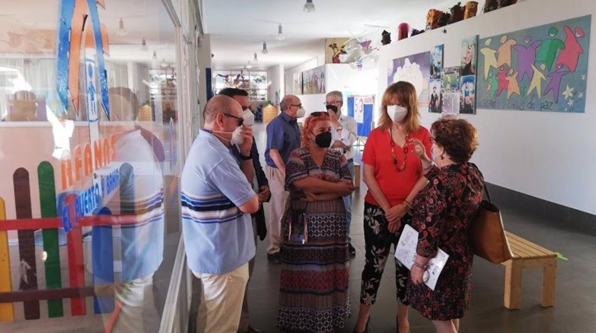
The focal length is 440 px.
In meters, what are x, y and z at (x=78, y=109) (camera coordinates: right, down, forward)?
(-0.40, -0.10, 0.80)

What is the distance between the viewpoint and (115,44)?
119 centimetres

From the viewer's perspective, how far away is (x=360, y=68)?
13.4 metres

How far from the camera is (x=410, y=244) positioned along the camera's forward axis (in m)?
2.23

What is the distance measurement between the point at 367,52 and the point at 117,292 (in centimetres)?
1159

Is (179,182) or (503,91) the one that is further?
(503,91)

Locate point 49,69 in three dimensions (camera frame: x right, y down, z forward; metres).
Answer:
(-0.38, -0.15, 0.67)

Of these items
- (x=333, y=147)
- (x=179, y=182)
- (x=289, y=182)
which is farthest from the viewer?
(x=333, y=147)

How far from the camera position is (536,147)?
5.95 m

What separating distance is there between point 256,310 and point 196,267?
1.26 metres

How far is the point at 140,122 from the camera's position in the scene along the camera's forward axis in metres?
1.57

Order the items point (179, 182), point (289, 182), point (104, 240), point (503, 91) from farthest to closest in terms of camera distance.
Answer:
point (503, 91) → point (179, 182) → point (289, 182) → point (104, 240)

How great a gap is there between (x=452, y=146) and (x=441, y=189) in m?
0.22

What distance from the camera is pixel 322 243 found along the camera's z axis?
2586 mm

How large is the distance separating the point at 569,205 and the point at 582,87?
4.75 ft

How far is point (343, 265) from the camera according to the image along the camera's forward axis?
8.77 ft

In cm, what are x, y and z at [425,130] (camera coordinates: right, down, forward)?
(77, -22, 264)

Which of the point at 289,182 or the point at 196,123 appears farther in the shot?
the point at 196,123

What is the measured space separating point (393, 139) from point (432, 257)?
31.5 inches

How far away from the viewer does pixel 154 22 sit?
1.96 metres

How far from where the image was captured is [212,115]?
216cm

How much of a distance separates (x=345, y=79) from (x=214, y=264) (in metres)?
12.7
